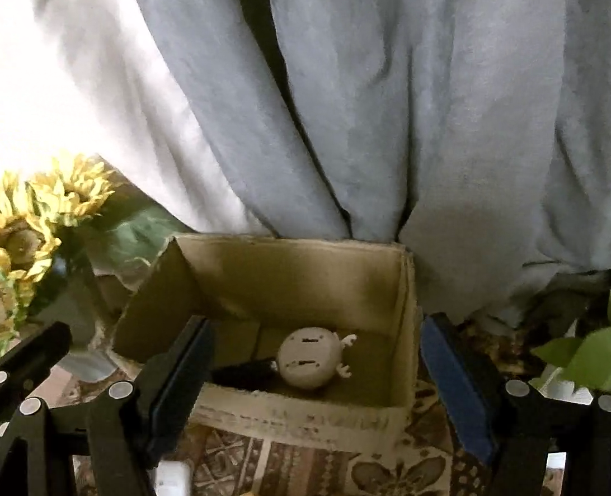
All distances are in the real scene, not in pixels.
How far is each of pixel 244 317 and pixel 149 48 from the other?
0.32 metres

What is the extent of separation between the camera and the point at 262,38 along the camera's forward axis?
197 mm

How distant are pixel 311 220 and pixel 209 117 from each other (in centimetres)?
11.8

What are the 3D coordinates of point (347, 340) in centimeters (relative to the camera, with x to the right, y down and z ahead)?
(4.3, 9.8, 35.3)

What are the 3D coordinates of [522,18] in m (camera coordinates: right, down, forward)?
(0.101, -0.106, 0.110)

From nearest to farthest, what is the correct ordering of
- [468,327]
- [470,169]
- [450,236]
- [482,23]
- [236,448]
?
[482,23] < [470,169] < [450,236] < [236,448] < [468,327]

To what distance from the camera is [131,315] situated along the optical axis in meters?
0.26

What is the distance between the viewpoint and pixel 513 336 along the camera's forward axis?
32.8 cm

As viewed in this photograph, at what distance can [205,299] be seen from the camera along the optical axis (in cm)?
38.6

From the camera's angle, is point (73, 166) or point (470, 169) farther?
point (73, 166)

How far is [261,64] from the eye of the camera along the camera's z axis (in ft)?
0.63

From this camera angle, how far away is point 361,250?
0.958ft

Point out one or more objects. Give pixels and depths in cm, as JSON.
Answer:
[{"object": "box", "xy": [290, 420], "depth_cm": 22.4}, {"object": "white round toy", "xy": [309, 357], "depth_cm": 33.2}]

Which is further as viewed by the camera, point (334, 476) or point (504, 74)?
point (334, 476)

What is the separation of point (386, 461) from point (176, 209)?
0.33 m

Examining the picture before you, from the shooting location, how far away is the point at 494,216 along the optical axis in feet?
0.66

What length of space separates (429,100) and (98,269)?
0.35 meters

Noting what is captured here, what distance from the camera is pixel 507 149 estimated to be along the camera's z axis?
16.1 cm
